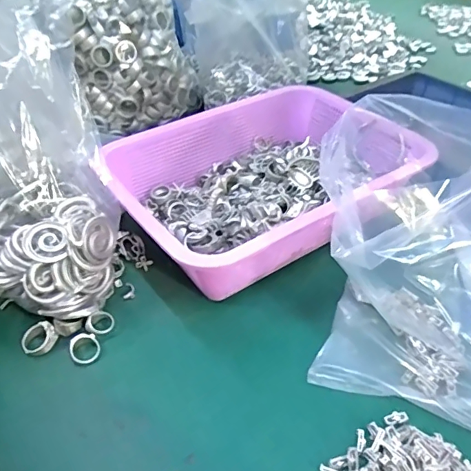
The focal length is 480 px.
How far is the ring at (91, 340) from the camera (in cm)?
39.1
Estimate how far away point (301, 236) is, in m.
0.460
